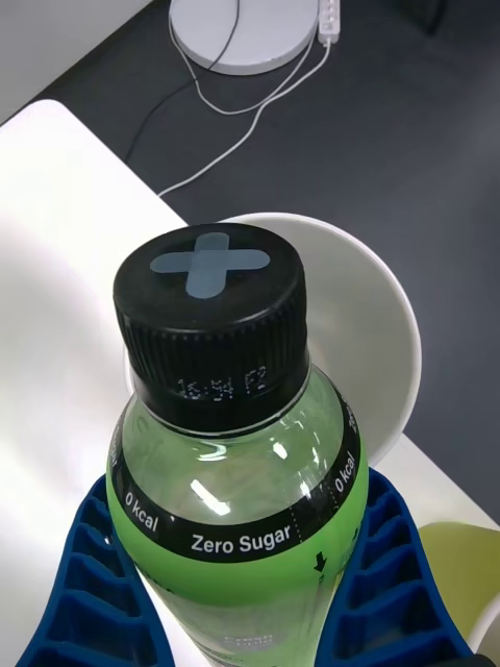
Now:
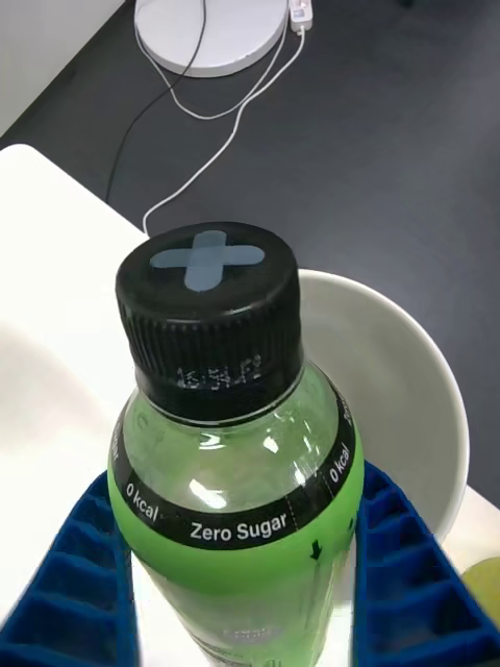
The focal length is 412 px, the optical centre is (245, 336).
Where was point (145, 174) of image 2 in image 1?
[161, 158]
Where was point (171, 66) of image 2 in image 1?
[199, 59]
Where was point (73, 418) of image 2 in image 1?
[70, 355]
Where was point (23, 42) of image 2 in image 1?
[59, 17]
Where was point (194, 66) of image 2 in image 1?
[221, 62]
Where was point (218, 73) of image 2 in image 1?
[243, 72]
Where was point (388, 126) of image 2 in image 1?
[399, 142]
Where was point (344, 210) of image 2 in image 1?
[348, 215]
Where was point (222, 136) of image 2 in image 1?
[241, 130]
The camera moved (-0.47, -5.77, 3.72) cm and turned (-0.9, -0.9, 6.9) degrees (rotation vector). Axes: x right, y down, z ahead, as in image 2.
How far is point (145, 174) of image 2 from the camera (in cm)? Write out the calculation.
In image 1: (161, 158)
Lens distortion: small
Without the rotation = (161, 158) rotated by (0.9, 0.9, -6.9) degrees = (146, 162)
Shift in y = 162 - 174 = -12 px
Pixels from centre = 162 - 336 = -174 px
Depth = (focal length · move down - pixels from centre · move ahead) / shift = (412 · (-5.77) - (-174) · 3.72) / (-12) = (-2377.24 - (-647.28)) / (-12) = -1729.96 / (-12) = 144.2 cm
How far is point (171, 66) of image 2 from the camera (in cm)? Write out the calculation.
In image 1: (199, 59)
Lens distortion: too large to triangulate
Depth by eye ≈ 148.2 cm
